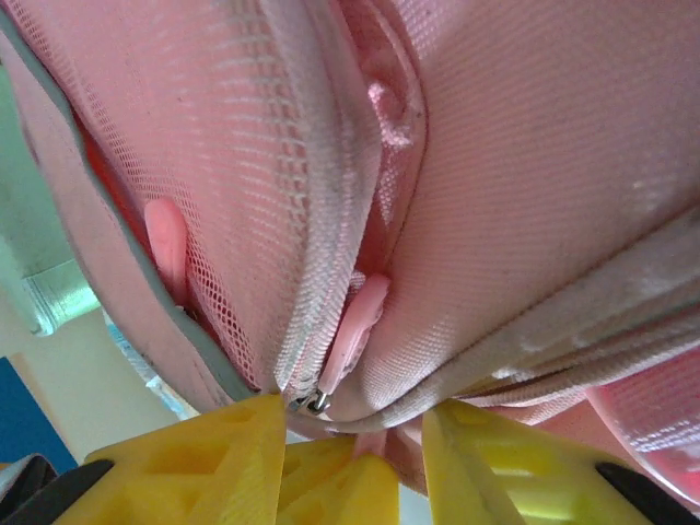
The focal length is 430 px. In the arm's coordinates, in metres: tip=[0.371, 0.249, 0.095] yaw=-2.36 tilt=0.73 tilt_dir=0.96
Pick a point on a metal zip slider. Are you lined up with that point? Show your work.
Metal zip slider: pixel (316, 404)
Spot straight below the gripper: (362, 408)
Gap right in the image: about -0.011 m
Gap up in the image: about -0.004 m
Image right, in the arm's axes = (cos(yaw), sin(yaw)) = (cos(-2.36), sin(-2.36)) = (-0.710, -0.704)
Image up, in the arm's axes = (-sin(yaw), cos(yaw)) = (0.704, -0.710)
Move = gap right * image right + gap up * image up = -0.011 * (-0.710, -0.704) + (-0.004) * (0.704, -0.710) = (0.005, 0.011) m
Goal = tip + move = (0.371, 0.249) + (0.005, 0.011) = (0.376, 0.260) m
Distance to move = sqrt(0.005^2 + 0.011^2) = 0.012 m
Lined up (within 0.02 m)? 0.012 < 0.02, so yes
